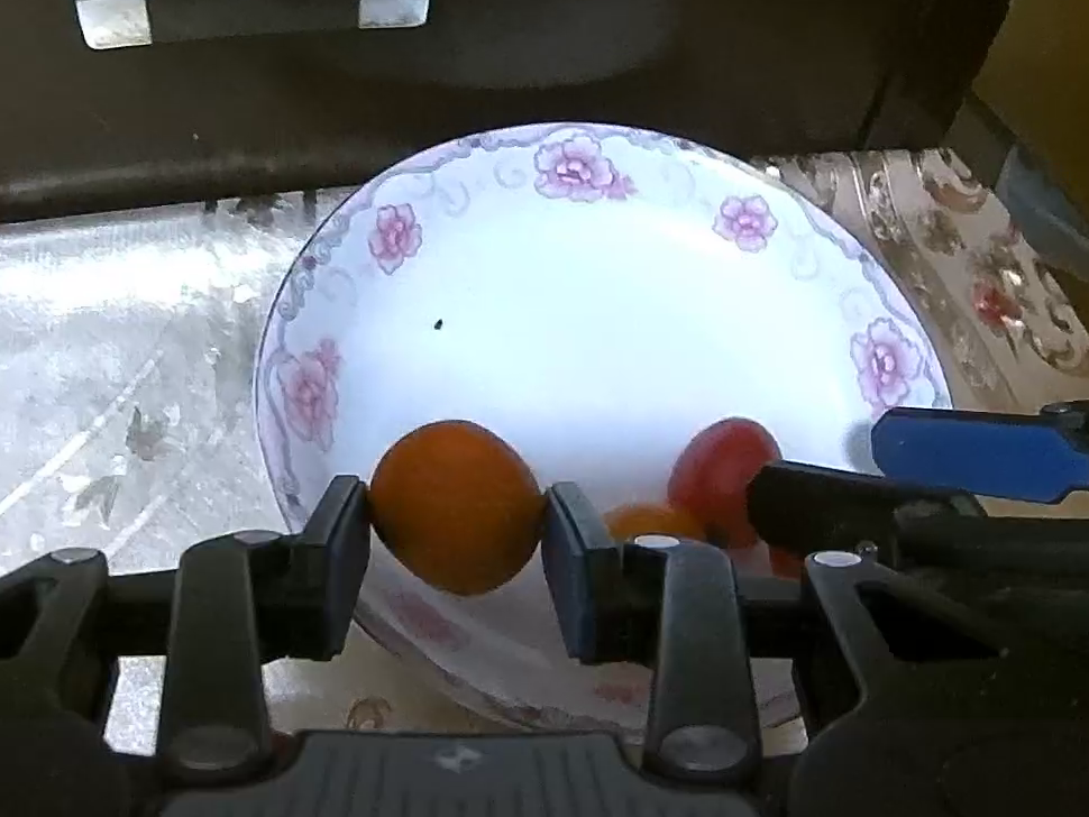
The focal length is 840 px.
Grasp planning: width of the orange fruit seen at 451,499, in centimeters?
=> 3.1 centimeters wide.
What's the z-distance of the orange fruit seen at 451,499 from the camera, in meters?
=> Roughly 0.134 meters.
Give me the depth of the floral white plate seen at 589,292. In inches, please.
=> I'd estimate 9.8 inches.
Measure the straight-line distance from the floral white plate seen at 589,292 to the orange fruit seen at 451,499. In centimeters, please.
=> Looks like 12.7 centimeters.
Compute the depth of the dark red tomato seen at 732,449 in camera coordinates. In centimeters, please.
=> Maybe 19.0 centimeters.
